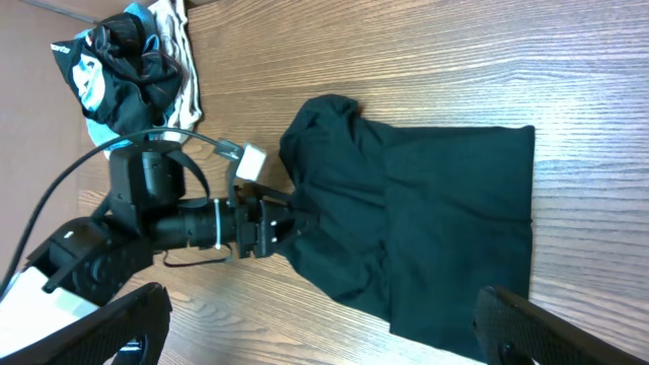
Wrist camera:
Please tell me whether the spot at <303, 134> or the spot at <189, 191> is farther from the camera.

the spot at <189, 191>

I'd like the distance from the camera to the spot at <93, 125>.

25.2 in

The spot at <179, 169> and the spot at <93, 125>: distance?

16.6 in

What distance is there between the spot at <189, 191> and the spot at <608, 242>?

23.9 in

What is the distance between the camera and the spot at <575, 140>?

12.4 in

